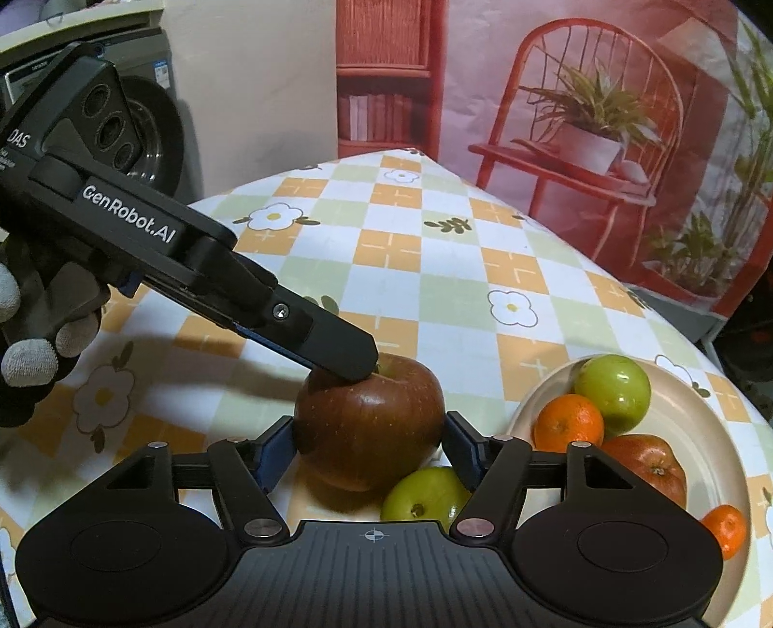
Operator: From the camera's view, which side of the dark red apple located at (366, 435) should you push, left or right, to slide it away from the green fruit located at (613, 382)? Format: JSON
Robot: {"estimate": "right"}
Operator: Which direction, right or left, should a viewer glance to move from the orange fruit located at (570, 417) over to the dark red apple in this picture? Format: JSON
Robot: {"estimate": "left"}
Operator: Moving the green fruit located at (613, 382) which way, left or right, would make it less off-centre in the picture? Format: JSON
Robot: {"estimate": "left"}
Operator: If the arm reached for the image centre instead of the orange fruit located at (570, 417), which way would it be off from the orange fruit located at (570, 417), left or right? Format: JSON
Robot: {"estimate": "left"}
